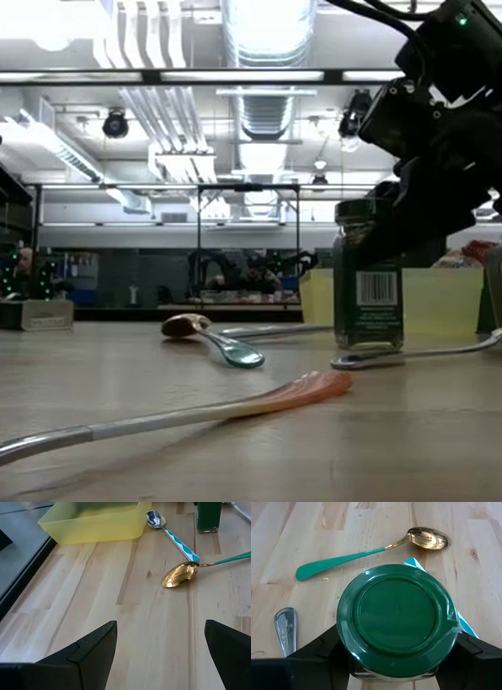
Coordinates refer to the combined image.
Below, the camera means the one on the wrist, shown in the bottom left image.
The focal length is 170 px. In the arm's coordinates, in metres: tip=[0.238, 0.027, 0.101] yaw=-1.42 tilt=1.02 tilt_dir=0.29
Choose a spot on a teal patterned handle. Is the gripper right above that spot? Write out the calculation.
Teal patterned handle: at (173, 535)
Going straight down, the gripper lands at: (176, 672)
Error right in the picture ~ 0.023 m
Error up in the picture ~ 0.257 m
Picture right, in the arm's axes = (cos(yaw), sin(yaw)) = (cos(-1.42), sin(-1.42)) = (0.150, -0.989)
Picture up, in the arm's axes = (-sin(yaw), cos(yaw)) = (0.989, 0.150)
Move = error right * picture right + error up * picture up = 0.023 * (0.150, -0.989) + 0.257 * (0.989, 0.150) = (0.258, 0.016) m
Target = tip + move = (0.238, 0.027) + (0.258, 0.016) = (0.496, 0.043) m
Distance to move = sqrt(0.258**2 + 0.016**2) = 0.258 m
Lined up (within 0.02 m)? 0.258 >= 0.02, so no
